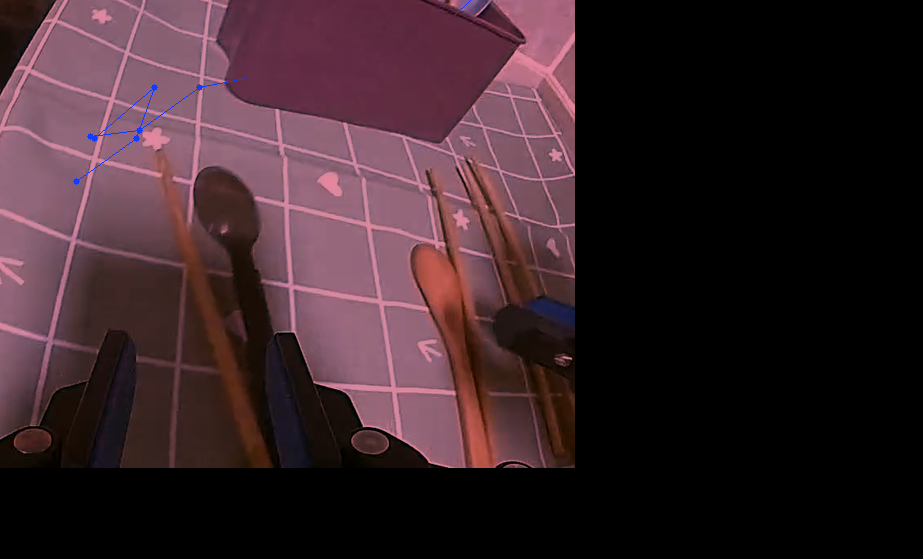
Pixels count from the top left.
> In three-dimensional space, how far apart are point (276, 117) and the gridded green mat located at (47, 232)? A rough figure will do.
Straight line: 0.16 meters.
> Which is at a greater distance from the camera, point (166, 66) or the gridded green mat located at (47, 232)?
It's point (166, 66).
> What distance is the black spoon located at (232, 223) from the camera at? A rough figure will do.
It's about 0.24 meters away.
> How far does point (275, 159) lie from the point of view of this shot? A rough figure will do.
Looks like 0.28 meters.
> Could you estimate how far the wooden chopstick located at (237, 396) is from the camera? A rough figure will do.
That's 0.19 meters.
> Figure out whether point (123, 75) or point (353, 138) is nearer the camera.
Point (123, 75), I think.
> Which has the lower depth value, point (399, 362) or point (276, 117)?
Point (399, 362) is the nearer one.
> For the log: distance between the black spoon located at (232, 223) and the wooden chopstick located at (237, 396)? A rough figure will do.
0.08 meters
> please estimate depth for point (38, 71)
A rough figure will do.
I'd estimate 0.24 meters.
